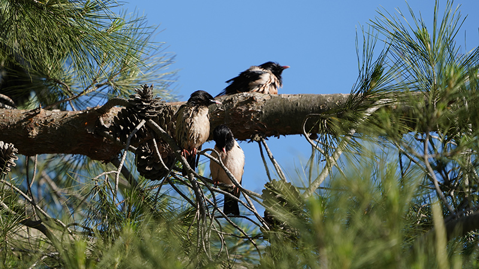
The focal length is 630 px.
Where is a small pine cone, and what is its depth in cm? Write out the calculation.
Location: (153, 159)
Endpoints: (147, 178), (161, 140)
Span in pixels = √((161 - 147)² + (178 - 140)²) = 40 px
True span ≈ 8.4 cm
Distance = focal length · true span / span in pixels = 630 · 8.4 / 40 = 132.3 cm
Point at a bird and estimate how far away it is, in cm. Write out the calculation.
Location: (230, 162)
Endpoints: (223, 124), (232, 214)
Span in pixels = √((232 - 223)² + (214 - 124)²) = 90 px
True span ≈ 21.7 cm
Distance = focal length · true span / span in pixels = 630 · 21.7 / 90 = 151.9 cm
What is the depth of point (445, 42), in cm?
98.1
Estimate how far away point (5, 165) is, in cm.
126.0
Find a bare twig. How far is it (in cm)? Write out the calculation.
Location: (125, 152)
Endpoints: (115, 194), (141, 119)
Span in pixels = √((141 - 115)² + (194 - 119)²) = 79 px
True span ≈ 15.0 cm
Distance = focal length · true span / span in pixels = 630 · 15.0 / 79 = 119.6 cm
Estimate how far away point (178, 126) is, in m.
1.404
